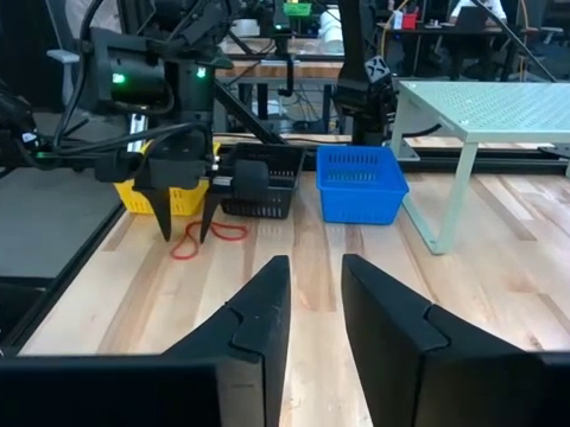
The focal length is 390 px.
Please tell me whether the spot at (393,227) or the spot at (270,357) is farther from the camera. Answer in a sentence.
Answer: The spot at (393,227) lies farther out.
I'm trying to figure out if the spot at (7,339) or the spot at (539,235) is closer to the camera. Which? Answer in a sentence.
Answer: The spot at (7,339) is in front.
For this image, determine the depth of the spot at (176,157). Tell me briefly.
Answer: Roughly 369 mm from the viewpoint.
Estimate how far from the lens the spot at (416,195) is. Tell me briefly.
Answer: About 579 mm.
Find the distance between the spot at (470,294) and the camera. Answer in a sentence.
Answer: I'd estimate 391 mm.
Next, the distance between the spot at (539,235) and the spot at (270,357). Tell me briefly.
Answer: Estimated: 530 mm.
